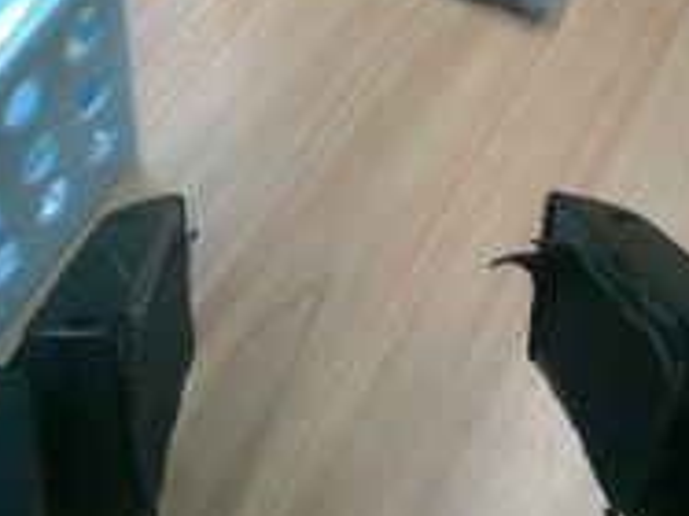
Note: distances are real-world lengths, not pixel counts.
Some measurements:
d(point [31, 23], point [679, 42]) - 176 mm
point [521, 204] to point [130, 189] straight line - 88 mm
spatial distance point [513, 377] to point [532, 385] - 4 mm
